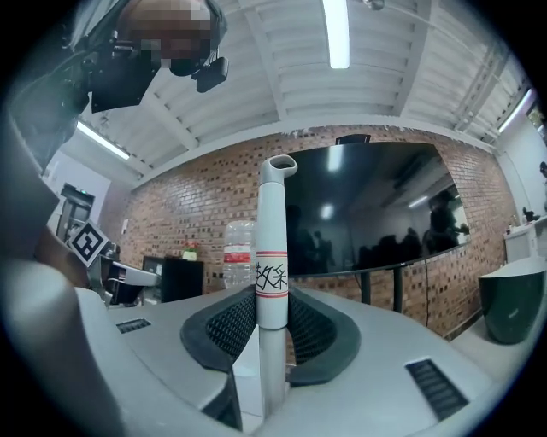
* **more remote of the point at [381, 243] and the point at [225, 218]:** the point at [225, 218]
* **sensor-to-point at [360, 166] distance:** 61 cm
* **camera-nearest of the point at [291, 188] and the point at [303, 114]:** the point at [291, 188]
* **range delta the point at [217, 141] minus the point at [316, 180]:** 101 cm
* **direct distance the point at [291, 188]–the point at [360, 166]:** 41 cm
